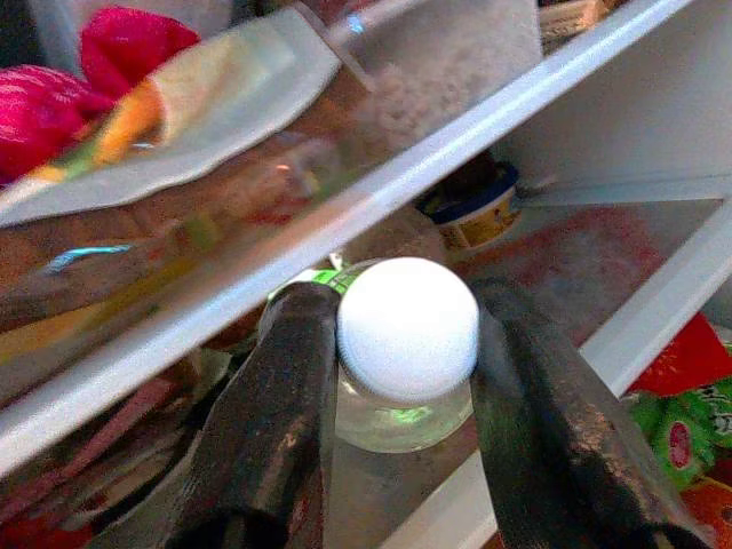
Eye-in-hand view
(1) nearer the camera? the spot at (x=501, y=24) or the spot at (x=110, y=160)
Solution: spot at (x=110, y=160)
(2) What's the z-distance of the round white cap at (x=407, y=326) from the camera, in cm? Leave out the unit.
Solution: 8.6
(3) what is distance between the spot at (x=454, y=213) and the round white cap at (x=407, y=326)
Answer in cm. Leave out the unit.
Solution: 39.3
